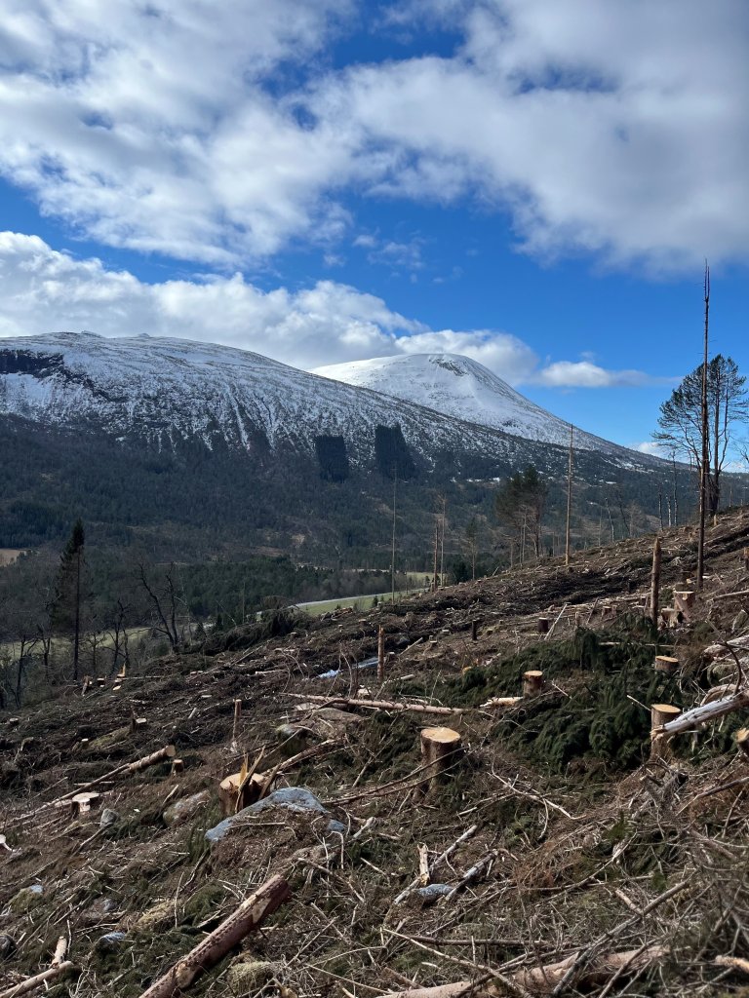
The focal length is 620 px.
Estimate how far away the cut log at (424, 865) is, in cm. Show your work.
Edge pixels: (422, 844), (425, 886)
True size ≈ 30.6 cm
Apparent size = √((425 − 422)² + (886 − 844)²) = 42 px
Distance from the camera = focal length × true size / apparent size = 620 × 30.6 / 42 = 451.7 cm
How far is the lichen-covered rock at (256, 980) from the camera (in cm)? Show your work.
Edge pixels: (226, 980), (278, 969)
True size ≈ 32.2 cm
Apparent size = √((278 − 226)² + (980 − 969)²) = 53 px
Distance from the camera = focal length × true size / apparent size = 620 × 32.2 / 53 = 376.7 cm
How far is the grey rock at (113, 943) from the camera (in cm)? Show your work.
Edge pixels: (96, 947), (126, 936)
True size ≈ 23.8 cm
Apparent size = √((126 − 96)² + (947 − 936)²) = 32 px
Distance from the camera = focal length × true size / apparent size = 620 × 23.8 / 32 = 461.1 cm
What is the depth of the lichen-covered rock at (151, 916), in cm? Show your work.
Edge pixels: (132, 930), (176, 906)
True size ≈ 37.5 cm
Apparent size = √((176 − 132)² + (930 − 906)²) = 50 px
Distance from the camera = focal length × true size / apparent size = 620 × 37.5 / 50 = 465.0 cm
